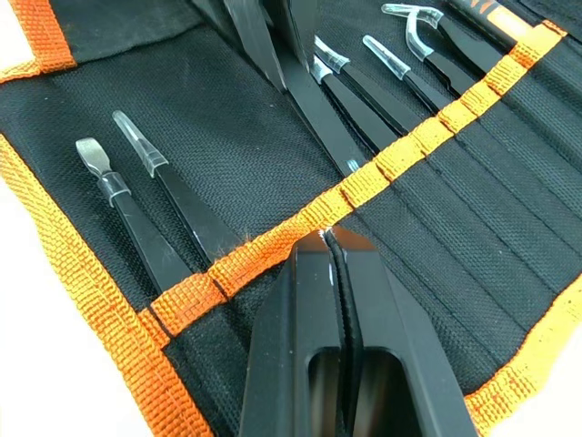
The point at x=172, y=102 and the point at x=15, y=171 differ in depth, and the closer of them is the point at x=15, y=171.
Of the orange strip at x=272, y=240 and the point at x=66, y=23, the more distant from the viewpoint is the point at x=66, y=23.
The distance separating the orange strip at x=272, y=240 and the point at x=577, y=190 is roughly 11cm.
The estimated depth of the point at x=349, y=54 from the camera is 15cm.
The point at x=66, y=23 lies at a distance from the point at x=15, y=171 of about 6cm.
